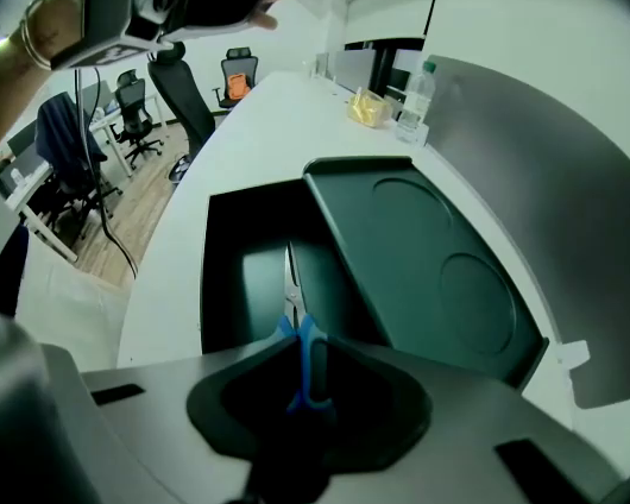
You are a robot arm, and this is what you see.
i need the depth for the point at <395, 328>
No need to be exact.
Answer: 4 inches
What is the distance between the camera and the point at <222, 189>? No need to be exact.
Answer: 10 inches
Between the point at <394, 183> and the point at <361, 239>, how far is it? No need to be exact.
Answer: 4 inches
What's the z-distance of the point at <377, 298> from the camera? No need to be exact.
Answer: 4 inches
